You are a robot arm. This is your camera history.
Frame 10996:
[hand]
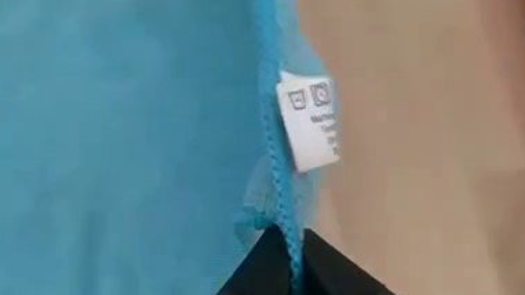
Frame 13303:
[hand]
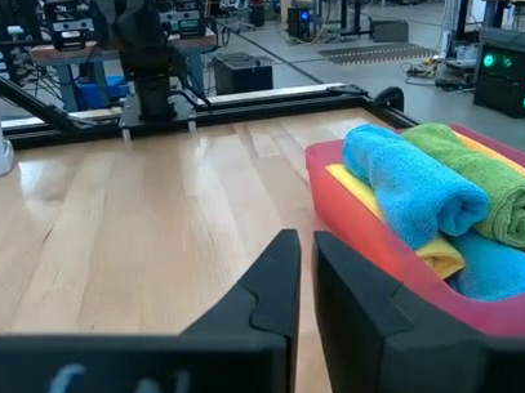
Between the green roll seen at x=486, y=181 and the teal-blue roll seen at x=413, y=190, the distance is 5.9 cm.
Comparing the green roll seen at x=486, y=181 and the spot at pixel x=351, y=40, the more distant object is the spot at pixel x=351, y=40.
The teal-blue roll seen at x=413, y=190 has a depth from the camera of 29.8 cm.
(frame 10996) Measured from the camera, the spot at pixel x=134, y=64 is 28.8 cm away.
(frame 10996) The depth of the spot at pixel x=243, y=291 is 7.0 cm.
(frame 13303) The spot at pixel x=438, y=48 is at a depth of 470.7 cm.
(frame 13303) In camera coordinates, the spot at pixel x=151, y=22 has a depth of 50.2 cm.
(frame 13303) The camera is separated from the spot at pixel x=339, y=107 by 76.8 cm.
